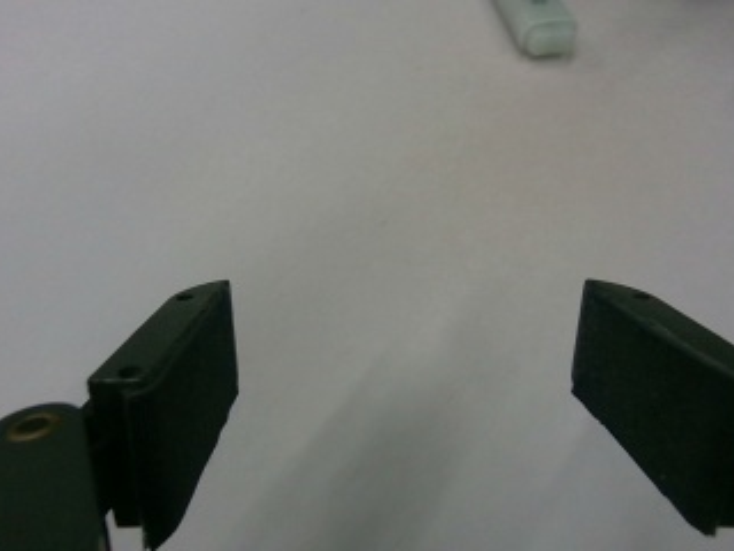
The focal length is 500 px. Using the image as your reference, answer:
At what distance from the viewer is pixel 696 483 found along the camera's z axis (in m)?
0.072

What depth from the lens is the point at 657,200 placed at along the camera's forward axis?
0.185 m

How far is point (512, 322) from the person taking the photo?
0.158 metres

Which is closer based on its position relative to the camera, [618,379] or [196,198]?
[618,379]

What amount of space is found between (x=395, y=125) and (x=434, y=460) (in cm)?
13.8

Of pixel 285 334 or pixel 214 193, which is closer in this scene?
pixel 285 334

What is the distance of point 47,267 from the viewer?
0.566 ft

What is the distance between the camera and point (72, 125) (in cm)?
21.6

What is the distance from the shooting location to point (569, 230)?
178 millimetres

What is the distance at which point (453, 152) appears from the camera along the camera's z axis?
0.202 m

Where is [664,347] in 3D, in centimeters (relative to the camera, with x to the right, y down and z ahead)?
(4.5, 1.1, 7.6)

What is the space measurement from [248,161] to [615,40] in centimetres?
19.0

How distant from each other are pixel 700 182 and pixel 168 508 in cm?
20.8

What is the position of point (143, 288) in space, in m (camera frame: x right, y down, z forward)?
(-0.076, 0.004, 0.168)

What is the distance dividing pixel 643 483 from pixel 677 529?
0.040ft

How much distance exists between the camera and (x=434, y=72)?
0.232 m

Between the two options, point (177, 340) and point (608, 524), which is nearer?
point (177, 340)

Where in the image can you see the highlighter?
(535,24)
